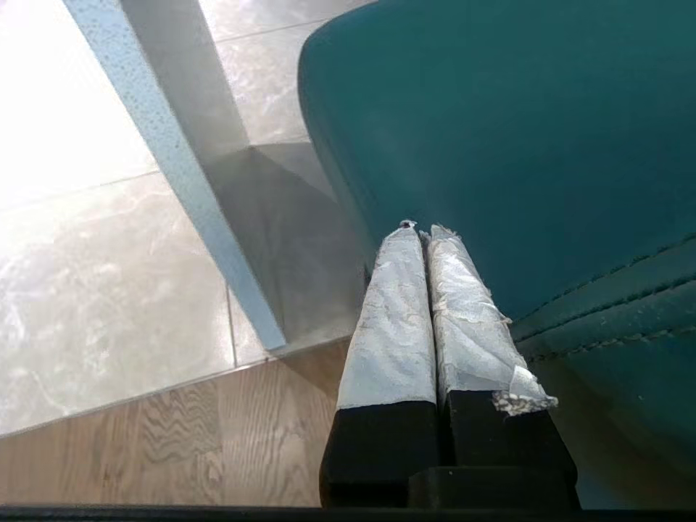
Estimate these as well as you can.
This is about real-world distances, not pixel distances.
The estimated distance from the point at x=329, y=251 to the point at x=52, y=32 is 153 cm.
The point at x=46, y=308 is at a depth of 102 cm.
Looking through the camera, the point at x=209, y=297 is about 101 cm away.
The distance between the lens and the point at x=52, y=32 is 181 cm.
